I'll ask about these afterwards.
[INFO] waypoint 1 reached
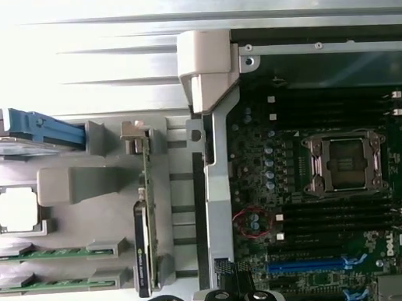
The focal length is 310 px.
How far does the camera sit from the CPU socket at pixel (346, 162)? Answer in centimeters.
approximately 35.3 centimeters
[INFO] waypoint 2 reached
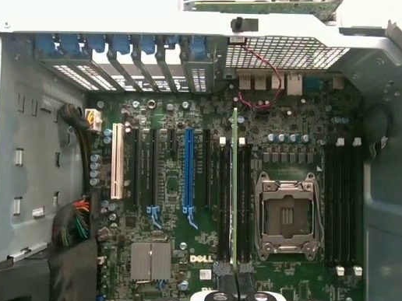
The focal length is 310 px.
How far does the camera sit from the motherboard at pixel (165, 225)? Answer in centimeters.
approximately 35.8 centimeters
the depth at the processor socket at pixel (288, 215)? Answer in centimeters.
approximately 35.2 centimeters
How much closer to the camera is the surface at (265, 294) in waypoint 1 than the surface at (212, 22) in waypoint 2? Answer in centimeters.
11.1 centimeters
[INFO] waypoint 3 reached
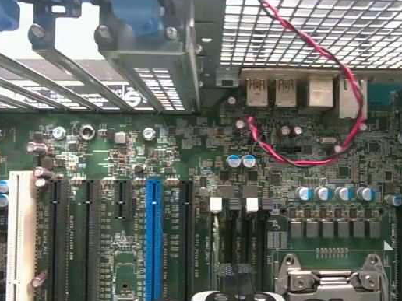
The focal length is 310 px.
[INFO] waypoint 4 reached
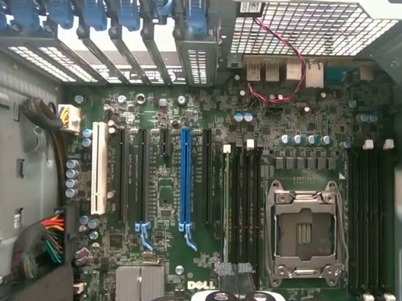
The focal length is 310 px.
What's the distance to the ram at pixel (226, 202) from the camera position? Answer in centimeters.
approximately 26.8 centimeters
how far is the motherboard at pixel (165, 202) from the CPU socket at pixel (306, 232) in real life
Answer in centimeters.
approximately 14.0 centimeters
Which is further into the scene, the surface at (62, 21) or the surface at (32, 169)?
the surface at (32, 169)
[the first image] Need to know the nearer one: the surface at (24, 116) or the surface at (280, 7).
the surface at (24, 116)
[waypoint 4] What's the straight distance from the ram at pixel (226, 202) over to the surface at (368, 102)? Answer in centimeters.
approximately 17.8 centimeters
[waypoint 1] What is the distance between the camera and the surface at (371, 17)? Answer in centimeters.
approximately 38.2 centimeters
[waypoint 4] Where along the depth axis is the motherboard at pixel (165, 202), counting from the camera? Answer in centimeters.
approximately 29.9 centimeters
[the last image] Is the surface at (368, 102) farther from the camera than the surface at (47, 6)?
yes
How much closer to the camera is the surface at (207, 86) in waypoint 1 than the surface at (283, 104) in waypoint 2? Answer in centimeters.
14.8 centimeters
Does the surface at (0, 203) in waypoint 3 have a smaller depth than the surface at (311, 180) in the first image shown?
yes
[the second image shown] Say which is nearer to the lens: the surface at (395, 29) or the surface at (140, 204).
the surface at (395, 29)
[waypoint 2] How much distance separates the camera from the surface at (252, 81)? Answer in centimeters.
approximately 35.9 centimeters
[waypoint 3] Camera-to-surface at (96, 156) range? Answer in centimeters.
approximately 20.4 centimeters
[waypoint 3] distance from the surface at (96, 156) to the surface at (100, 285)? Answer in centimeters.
approximately 8.3 centimeters
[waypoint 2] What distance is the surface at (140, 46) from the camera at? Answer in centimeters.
approximately 25.2 centimeters
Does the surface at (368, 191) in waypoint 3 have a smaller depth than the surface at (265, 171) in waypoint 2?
yes
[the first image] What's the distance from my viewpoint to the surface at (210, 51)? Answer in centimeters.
approximately 21.4 centimeters
